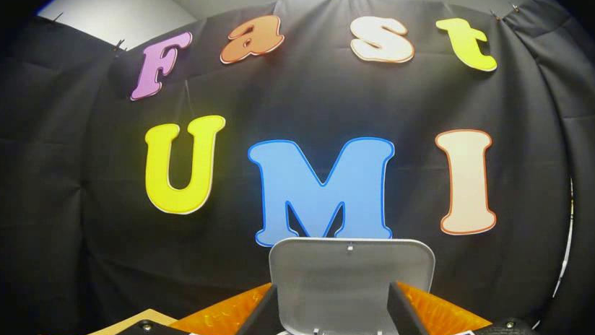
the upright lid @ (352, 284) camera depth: 22 centimetres
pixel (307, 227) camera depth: 52 centimetres
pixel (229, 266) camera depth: 55 centimetres
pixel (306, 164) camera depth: 53 centimetres
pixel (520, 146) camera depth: 40 centimetres
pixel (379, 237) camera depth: 48 centimetres
